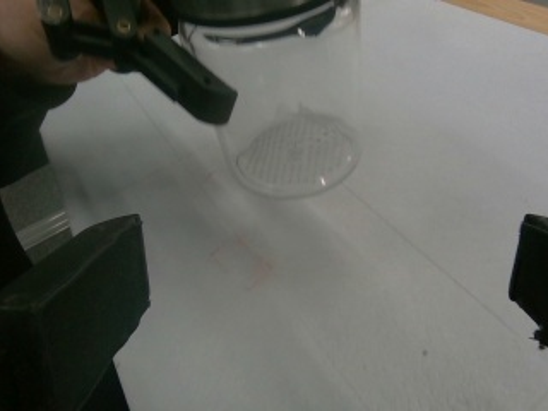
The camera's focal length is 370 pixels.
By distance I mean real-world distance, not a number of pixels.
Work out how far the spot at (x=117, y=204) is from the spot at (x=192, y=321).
Around 0.138m
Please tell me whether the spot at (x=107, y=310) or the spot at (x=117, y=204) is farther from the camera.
The spot at (x=117, y=204)
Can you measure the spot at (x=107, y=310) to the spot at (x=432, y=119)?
Around 0.328m
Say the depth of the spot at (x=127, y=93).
Around 0.440m
